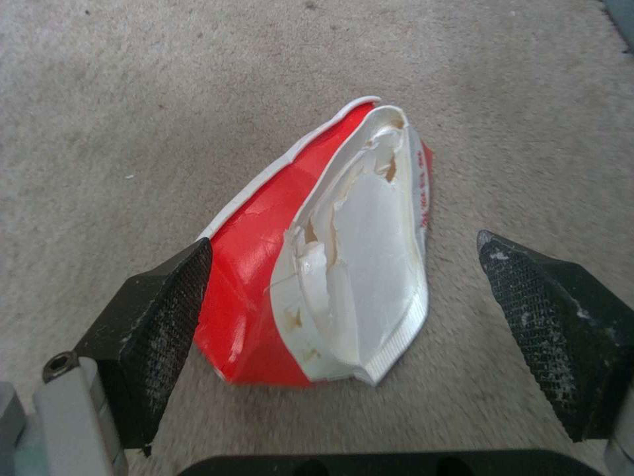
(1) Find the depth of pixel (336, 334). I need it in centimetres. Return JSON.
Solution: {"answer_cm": 13.6}
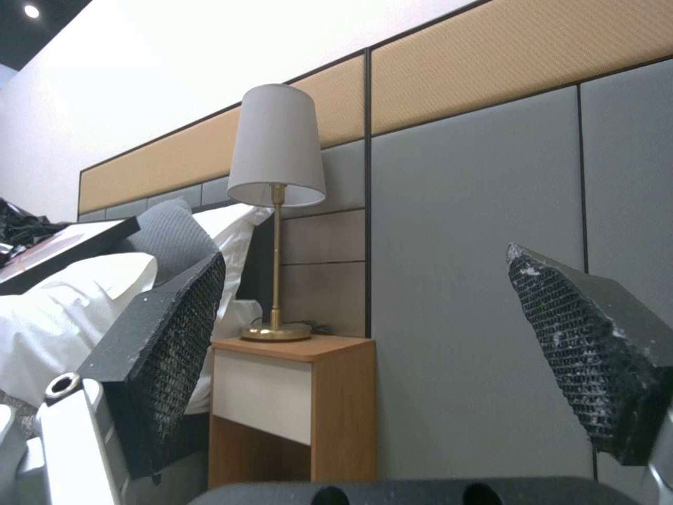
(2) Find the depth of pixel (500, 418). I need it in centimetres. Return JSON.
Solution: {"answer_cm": 73.1}
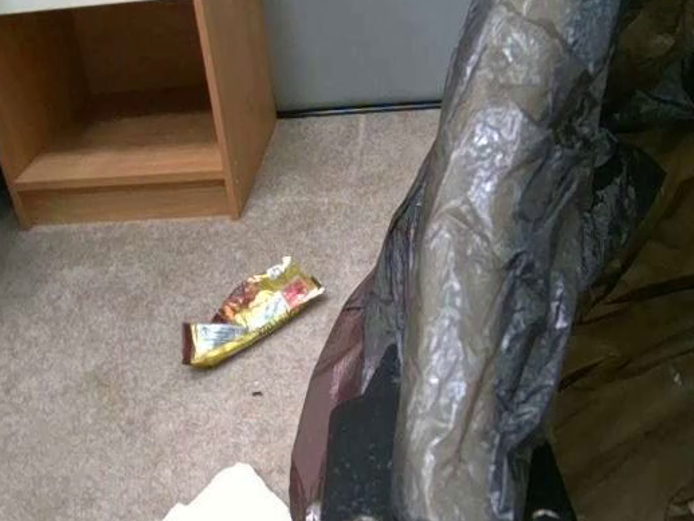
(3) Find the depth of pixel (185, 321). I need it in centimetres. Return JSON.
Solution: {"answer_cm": 85.2}
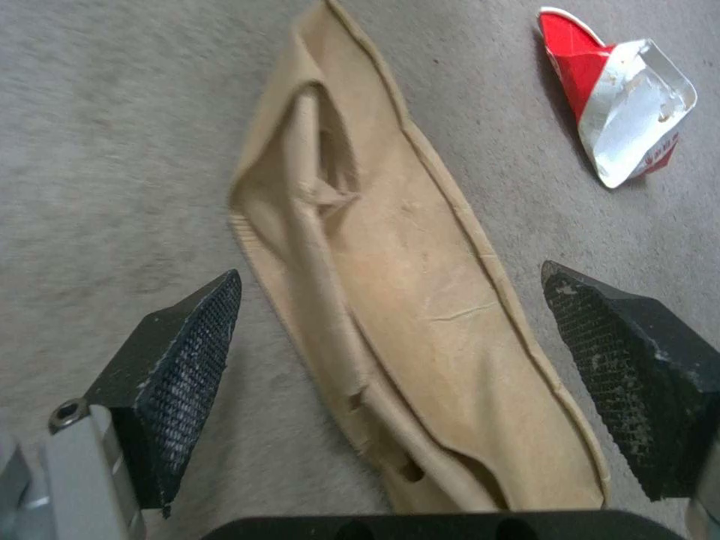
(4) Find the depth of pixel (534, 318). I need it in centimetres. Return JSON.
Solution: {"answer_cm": 24.4}
